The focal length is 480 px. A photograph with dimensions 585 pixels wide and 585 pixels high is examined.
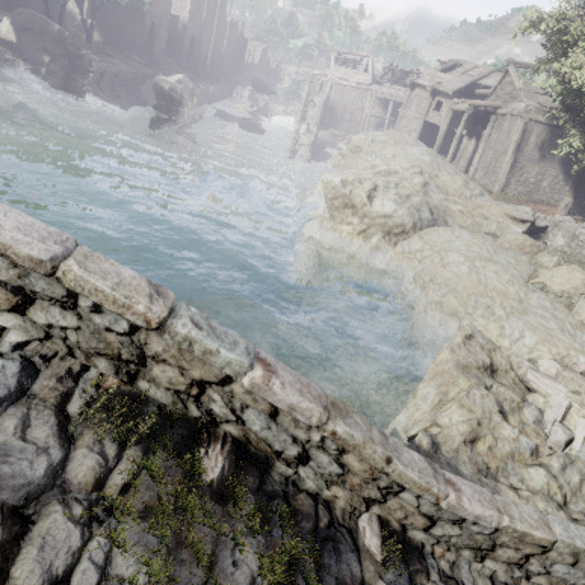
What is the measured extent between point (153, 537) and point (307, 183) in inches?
1119

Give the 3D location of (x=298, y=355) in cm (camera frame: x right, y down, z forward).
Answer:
(22, 136, 1121)

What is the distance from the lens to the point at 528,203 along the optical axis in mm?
26462

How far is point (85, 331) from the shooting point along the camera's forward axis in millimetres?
3496

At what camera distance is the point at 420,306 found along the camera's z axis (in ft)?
42.7

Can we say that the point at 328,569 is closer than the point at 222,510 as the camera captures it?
No

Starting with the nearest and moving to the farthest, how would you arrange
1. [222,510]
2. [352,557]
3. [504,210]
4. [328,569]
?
[222,510] → [328,569] → [352,557] → [504,210]

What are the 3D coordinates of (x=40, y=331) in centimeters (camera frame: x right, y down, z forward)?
(-160, 22, 349)

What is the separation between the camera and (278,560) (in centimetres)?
342

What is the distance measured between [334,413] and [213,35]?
84.0 meters

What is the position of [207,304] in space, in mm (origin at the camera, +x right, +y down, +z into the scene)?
(-1948, 212, 12279)

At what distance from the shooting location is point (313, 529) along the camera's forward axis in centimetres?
391

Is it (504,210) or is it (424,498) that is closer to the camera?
(424,498)

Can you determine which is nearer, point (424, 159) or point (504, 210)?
point (504, 210)

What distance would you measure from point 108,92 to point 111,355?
41781mm

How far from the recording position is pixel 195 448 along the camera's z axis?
3.72 meters

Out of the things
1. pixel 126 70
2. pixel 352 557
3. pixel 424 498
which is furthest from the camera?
pixel 126 70

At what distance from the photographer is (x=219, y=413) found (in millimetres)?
3853

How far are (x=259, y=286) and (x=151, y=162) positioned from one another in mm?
13067

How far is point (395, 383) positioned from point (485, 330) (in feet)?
7.63

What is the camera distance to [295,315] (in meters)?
14.8

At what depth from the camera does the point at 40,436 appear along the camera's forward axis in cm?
310

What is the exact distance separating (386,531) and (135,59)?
64351 millimetres
